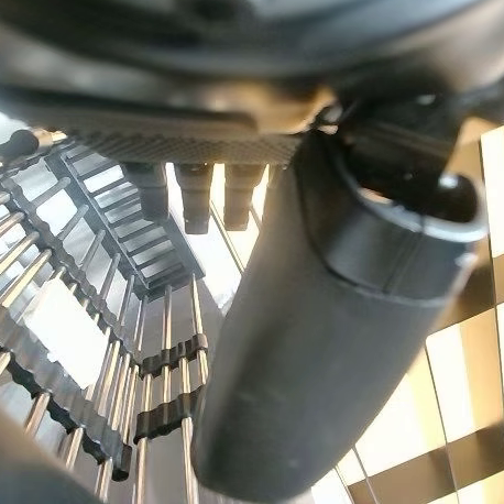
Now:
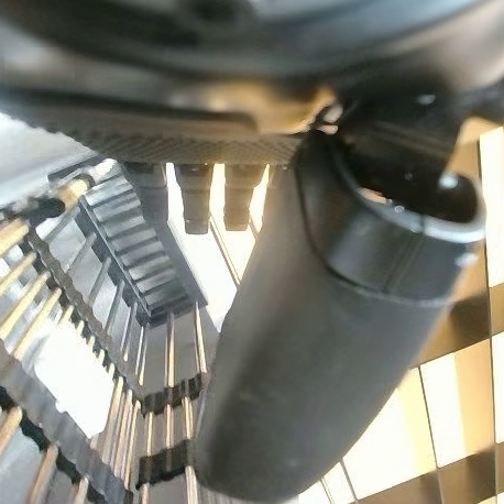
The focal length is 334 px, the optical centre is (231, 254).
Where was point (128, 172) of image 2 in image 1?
on the gripper
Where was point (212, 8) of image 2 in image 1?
on the gripper
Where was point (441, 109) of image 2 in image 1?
on the gripper
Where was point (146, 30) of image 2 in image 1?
on the gripper
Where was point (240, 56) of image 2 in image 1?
on the gripper
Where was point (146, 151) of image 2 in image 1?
on the gripper
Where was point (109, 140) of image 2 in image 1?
on the gripper
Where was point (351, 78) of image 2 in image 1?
on the gripper
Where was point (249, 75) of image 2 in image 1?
on the gripper
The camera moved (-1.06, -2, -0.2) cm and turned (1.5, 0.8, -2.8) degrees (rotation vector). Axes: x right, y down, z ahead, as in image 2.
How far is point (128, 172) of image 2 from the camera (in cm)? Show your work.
Same point in image 1: it moves with the camera, so can't triangulate
Depth by eye ≈ 11.7 cm
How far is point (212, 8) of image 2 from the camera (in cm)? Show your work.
Same point in image 1: it moves with the camera, so can't triangulate
Depth by eye ≈ 4.3 cm
